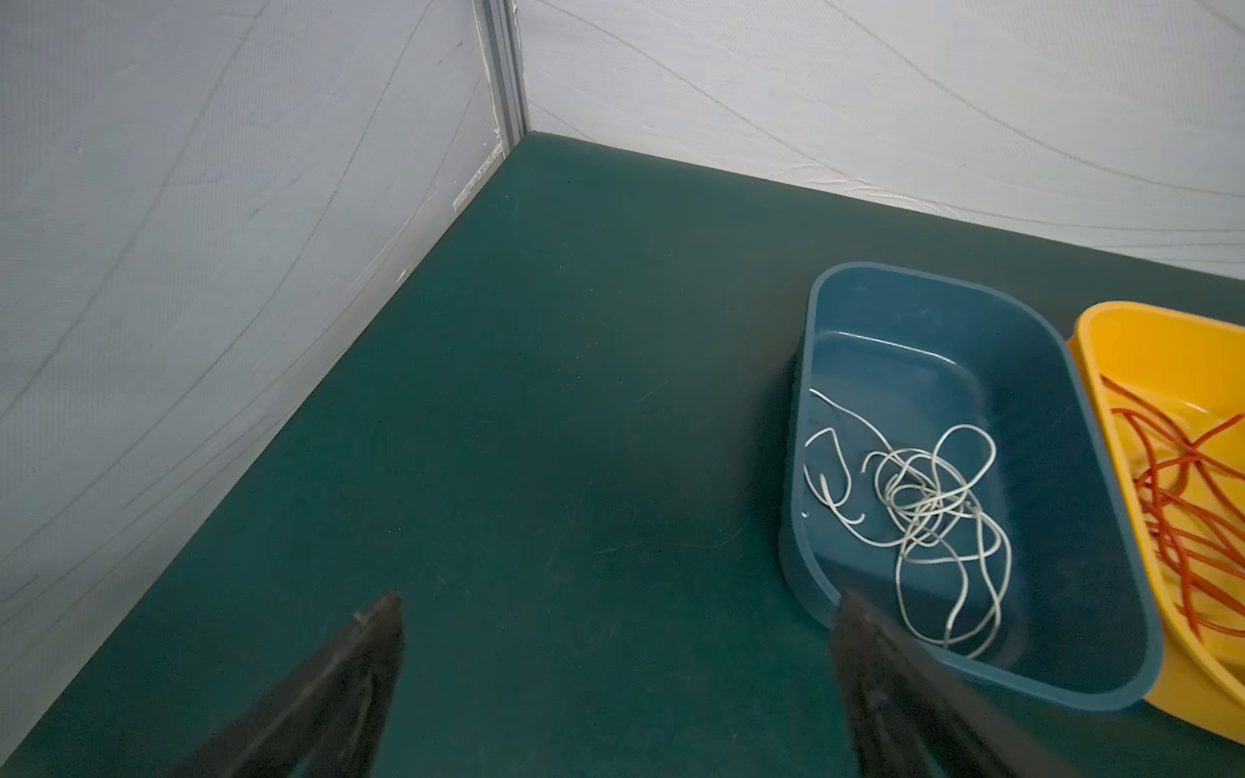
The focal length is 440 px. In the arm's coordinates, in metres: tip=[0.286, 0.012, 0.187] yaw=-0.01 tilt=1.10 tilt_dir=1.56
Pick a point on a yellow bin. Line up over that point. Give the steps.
Yellow bin: pixel (1117, 341)
Going straight down, the gripper lands at: (609, 683)
Offset right in the picture ≈ 0.372 m
Offset up in the picture ≈ 0.189 m
Picture right, in the arm's axes = (cos(yaw), sin(yaw)) = (cos(-0.01), sin(-0.01)) = (1.000, -0.010)
Picture up, in the arm's axes = (-sin(yaw), cos(yaw)) = (0.010, 1.000)
Move = offset right × picture right + offset up × picture up = 0.372 × (1.000, -0.010) + 0.189 × (0.010, 1.000) = (0.374, 0.185) m
New position = tip + move = (0.286, 0.012) + (0.374, 0.185) = (0.660, 0.197) m
Length of the move = √(0.374² + 0.185²) = 0.417 m
Lined up before moving (within 0.02 m)? 0.417 ≥ 0.02, so no
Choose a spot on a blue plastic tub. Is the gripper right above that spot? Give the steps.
Blue plastic tub: pixel (923, 349)
Going straight down, the gripper lands at: (609, 683)
Offset right in the picture ≈ 0.252 m
Offset up in the picture ≈ 0.206 m
Picture right, in the arm's axes = (cos(yaw), sin(yaw)) = (cos(-0.01), sin(-0.01)) = (1.000, -0.010)
Picture up, in the arm's axes = (-sin(yaw), cos(yaw)) = (0.010, 1.000)
Move = offset right × picture right + offset up × picture up = 0.252 × (1.000, -0.010) + 0.206 × (0.010, 1.000) = (0.254, 0.203) m
New position = tip + move = (0.286, 0.012) + (0.254, 0.203) = (0.540, 0.215) m
Length of the move = √(0.254² + 0.203²) = 0.325 m
Lined up (within 0.02 m)? 0.325 ≥ 0.02, so no
